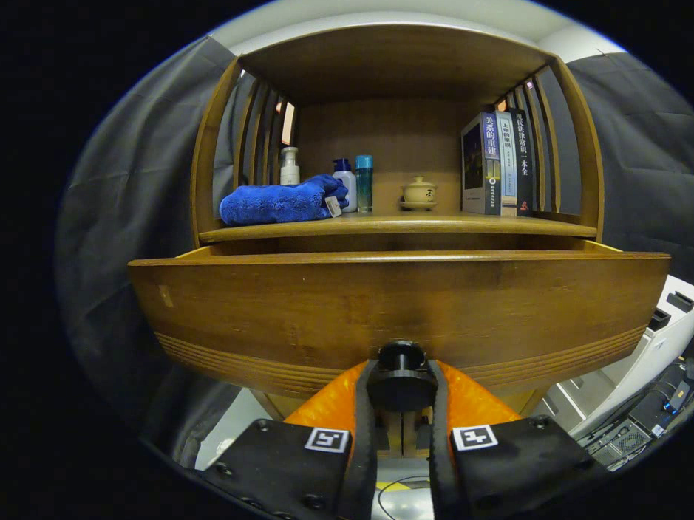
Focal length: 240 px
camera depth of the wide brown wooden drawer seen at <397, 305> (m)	0.141
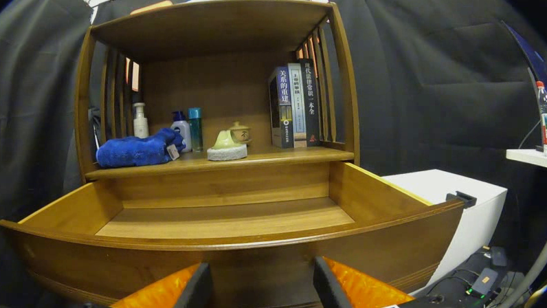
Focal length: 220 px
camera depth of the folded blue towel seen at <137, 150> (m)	0.392
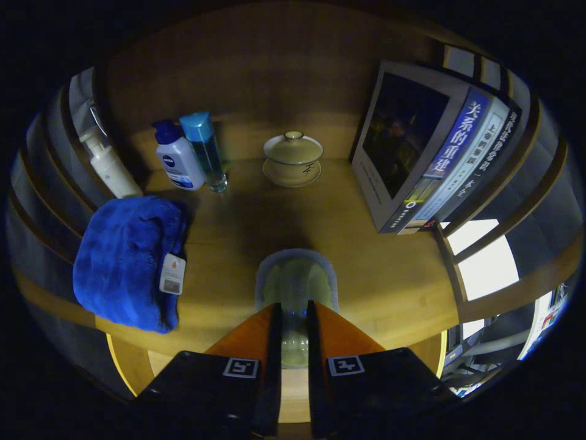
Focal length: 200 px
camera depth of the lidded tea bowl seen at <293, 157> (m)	0.256
